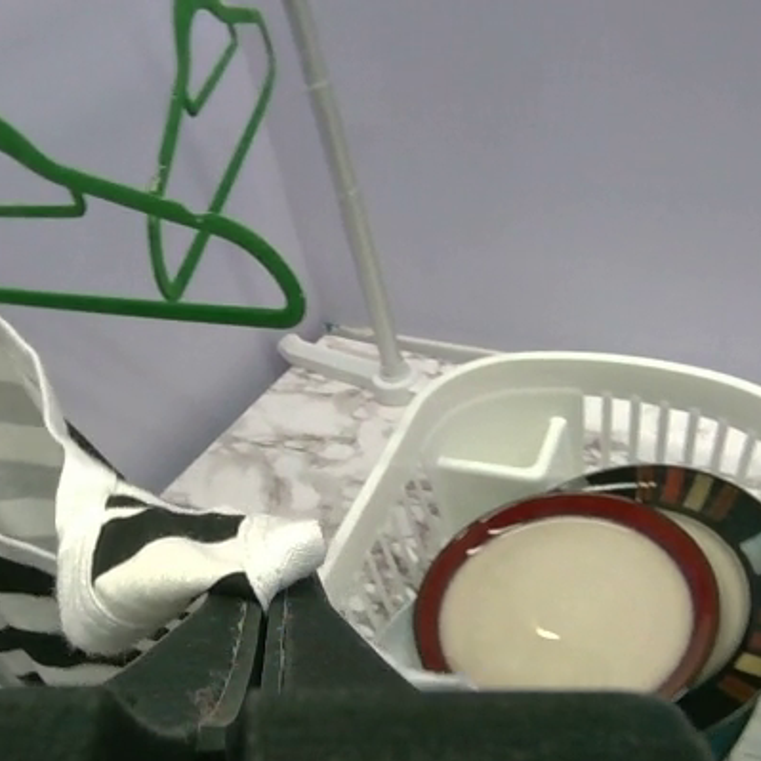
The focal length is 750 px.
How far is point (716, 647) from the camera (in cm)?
45.6
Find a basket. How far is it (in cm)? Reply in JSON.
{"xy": [504, 428], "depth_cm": 64.1}
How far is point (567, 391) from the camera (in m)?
0.617
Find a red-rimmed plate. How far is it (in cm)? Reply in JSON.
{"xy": [563, 590], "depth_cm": 53.1}
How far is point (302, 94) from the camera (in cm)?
83.3
